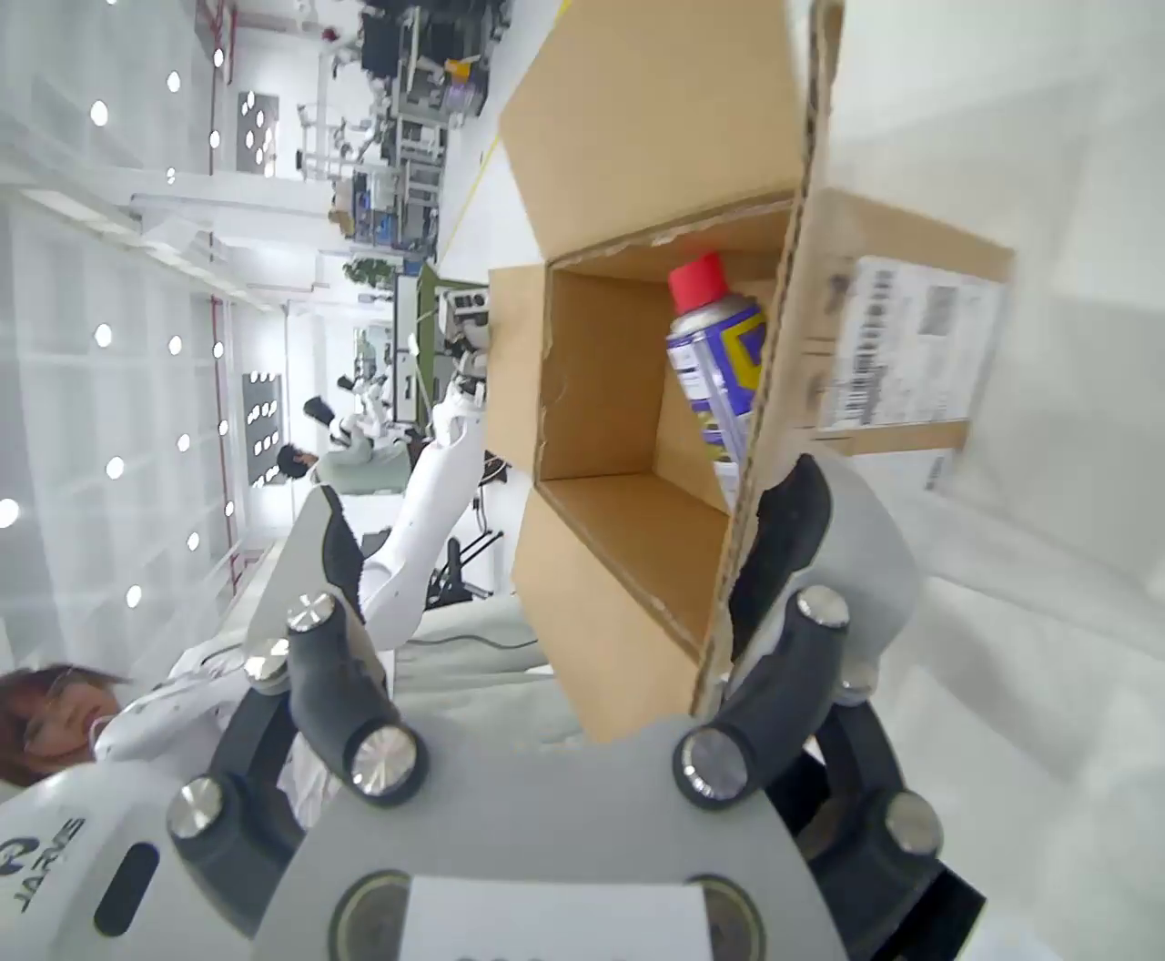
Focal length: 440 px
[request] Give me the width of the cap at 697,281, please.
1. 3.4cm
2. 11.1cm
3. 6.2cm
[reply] 1. 3.4cm
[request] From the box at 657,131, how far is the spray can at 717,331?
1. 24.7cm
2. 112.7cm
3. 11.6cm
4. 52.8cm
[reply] 3. 11.6cm
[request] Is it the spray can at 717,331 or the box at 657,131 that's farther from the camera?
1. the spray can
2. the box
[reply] 1. the spray can
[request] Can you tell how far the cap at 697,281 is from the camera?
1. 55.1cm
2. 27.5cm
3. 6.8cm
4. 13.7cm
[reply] 2. 27.5cm
